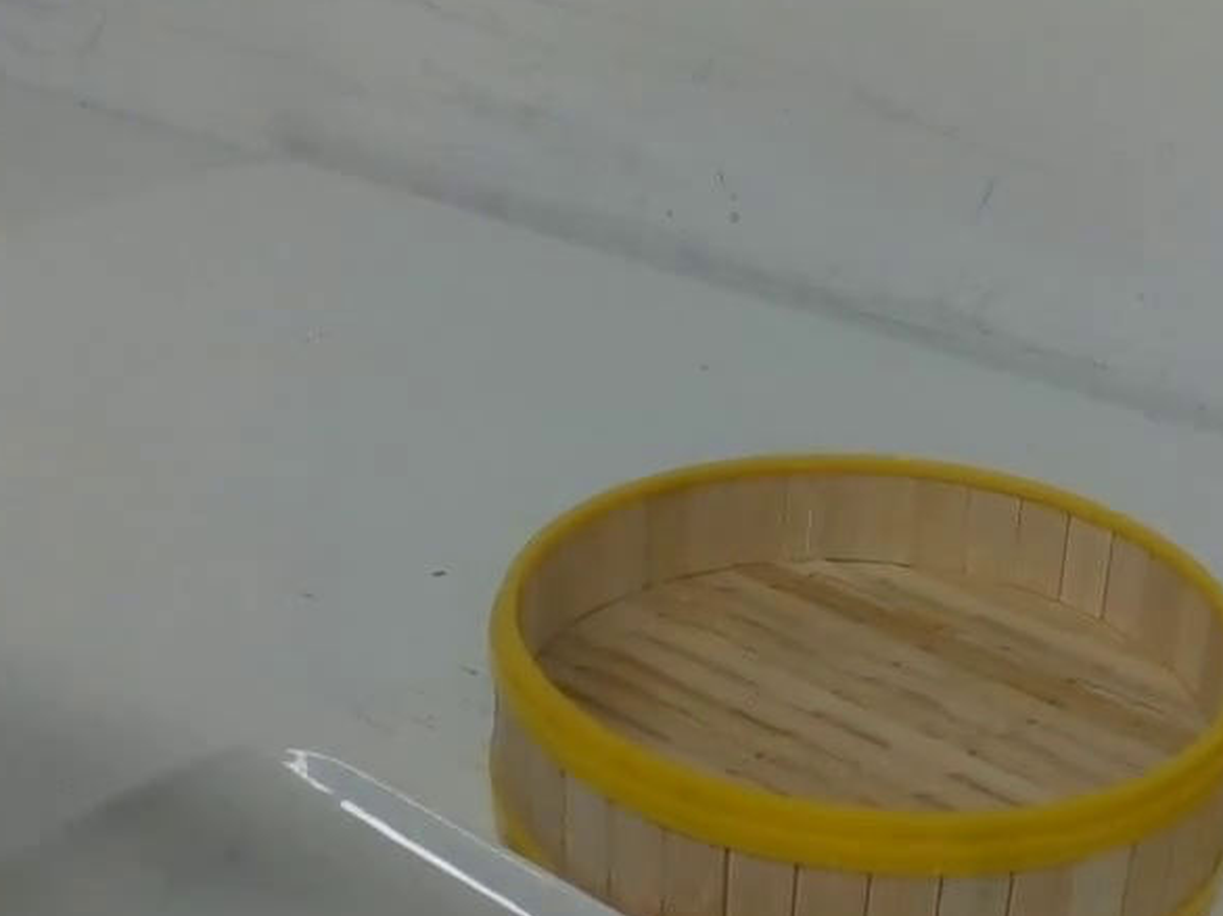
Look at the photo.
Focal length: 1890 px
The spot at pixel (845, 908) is 41 millimetres above the table.
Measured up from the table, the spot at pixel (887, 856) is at 57 millimetres.
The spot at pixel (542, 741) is 55 millimetres above the table.
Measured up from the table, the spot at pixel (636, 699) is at 33 millimetres.
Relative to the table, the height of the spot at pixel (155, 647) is 0 millimetres.
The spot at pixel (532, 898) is 18 millimetres above the table.
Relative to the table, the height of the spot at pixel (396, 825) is 17 millimetres.
